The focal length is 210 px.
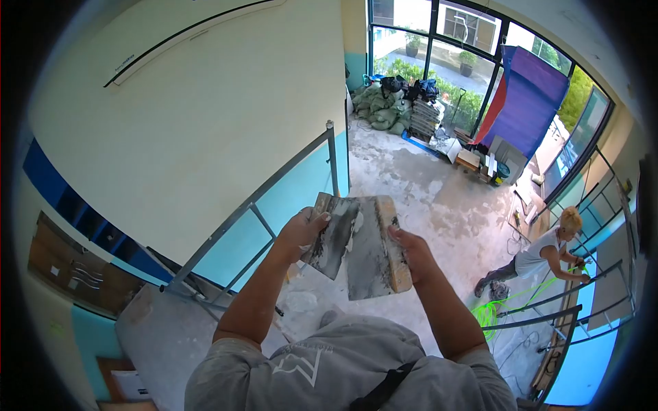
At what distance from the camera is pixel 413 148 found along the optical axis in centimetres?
296.5

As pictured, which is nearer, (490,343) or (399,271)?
(399,271)

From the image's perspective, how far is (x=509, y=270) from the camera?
1.392m

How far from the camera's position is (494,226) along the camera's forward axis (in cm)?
218.3

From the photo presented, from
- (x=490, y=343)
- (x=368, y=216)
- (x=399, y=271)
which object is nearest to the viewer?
(x=399, y=271)

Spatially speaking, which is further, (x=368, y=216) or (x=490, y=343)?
(x=490, y=343)

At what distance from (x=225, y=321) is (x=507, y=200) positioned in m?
3.374

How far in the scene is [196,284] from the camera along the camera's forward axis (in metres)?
1.923

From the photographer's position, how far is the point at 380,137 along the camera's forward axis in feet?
10.149

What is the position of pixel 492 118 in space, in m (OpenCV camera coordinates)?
(2.453, -1.381, 2.336)

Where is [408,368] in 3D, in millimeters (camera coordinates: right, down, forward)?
(105, 227, 217)

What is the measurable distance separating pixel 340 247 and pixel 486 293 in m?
2.419

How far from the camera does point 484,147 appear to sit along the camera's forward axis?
2.658 meters

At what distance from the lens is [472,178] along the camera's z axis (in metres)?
2.485

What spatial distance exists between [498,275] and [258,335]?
2.113 m

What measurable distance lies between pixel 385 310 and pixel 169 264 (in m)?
2.004

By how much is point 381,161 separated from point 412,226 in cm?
105.8

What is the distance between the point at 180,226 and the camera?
86.01 inches

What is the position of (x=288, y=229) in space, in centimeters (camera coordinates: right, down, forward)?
(-8.7, 4.3, 40.1)

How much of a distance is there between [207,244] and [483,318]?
259.5 cm

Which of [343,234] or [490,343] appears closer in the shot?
[343,234]

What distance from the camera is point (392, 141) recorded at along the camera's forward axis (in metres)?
3.131

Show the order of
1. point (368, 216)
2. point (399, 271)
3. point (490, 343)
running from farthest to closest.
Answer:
1. point (490, 343)
2. point (368, 216)
3. point (399, 271)
